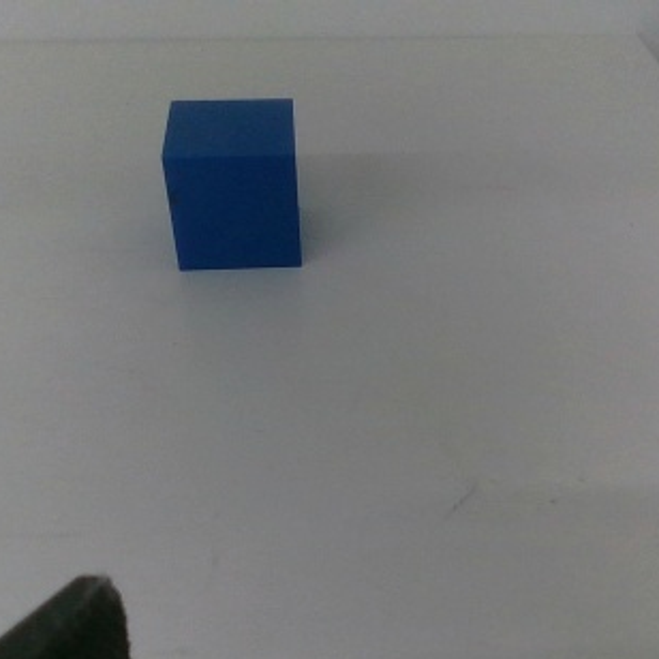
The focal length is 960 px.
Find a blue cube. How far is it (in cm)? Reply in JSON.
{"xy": [230, 138], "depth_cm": 37.8}
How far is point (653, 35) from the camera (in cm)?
60.2
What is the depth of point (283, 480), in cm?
30.1
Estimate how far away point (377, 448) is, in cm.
31.2
